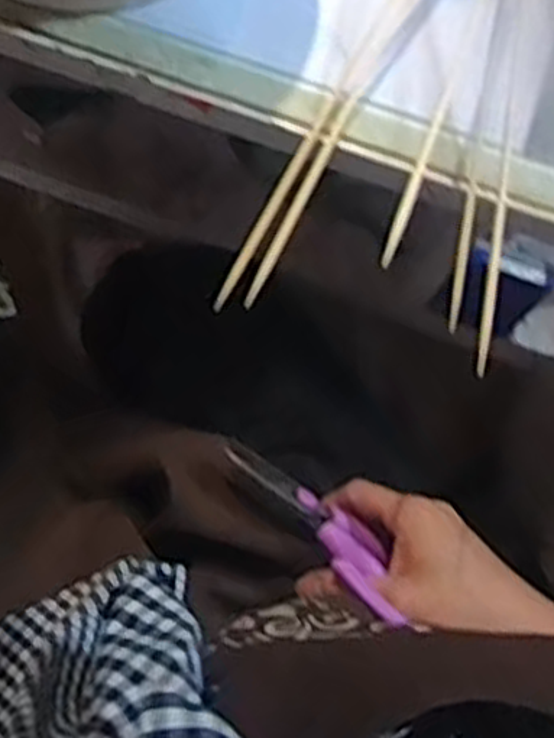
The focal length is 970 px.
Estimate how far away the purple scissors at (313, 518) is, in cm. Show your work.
Opposite edges: (225, 446), (407, 621)
Actual size parallel to the image plane ≈ 13.6 cm
Size in pixels = sqrt((407 - 225)^2 + (621 - 446)^2) = 252 px
Depth = focal length * actual size / size in pixels = 970 * 13.6 / 252 = 52.3 cm
